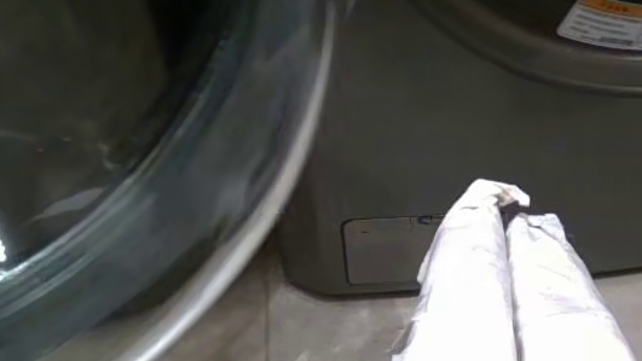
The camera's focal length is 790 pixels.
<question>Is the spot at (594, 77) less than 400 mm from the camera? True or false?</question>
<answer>false</answer>
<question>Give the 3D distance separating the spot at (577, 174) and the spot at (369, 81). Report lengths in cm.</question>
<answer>approx. 21.8 cm</answer>
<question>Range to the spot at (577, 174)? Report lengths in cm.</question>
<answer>approx. 67.1 cm</answer>
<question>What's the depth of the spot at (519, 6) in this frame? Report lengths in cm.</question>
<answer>approx. 57.3 cm</answer>
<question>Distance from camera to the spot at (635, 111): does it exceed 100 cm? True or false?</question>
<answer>false</answer>
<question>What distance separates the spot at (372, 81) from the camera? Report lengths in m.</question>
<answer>approx. 0.580 m</answer>
